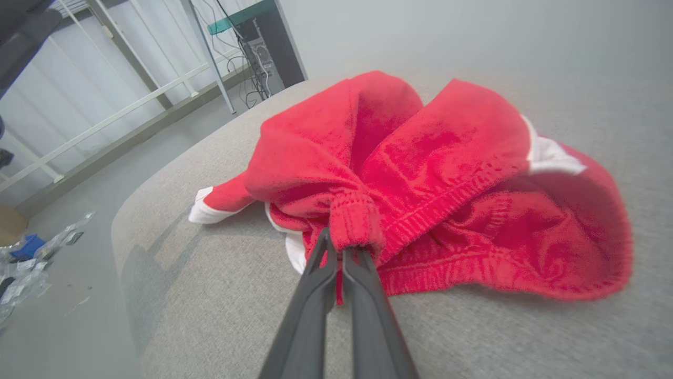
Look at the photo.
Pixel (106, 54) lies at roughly 148 cm from the camera.
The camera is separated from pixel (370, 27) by 63 cm.
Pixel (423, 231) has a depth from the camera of 12 cm.
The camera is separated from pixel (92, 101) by 153 cm.
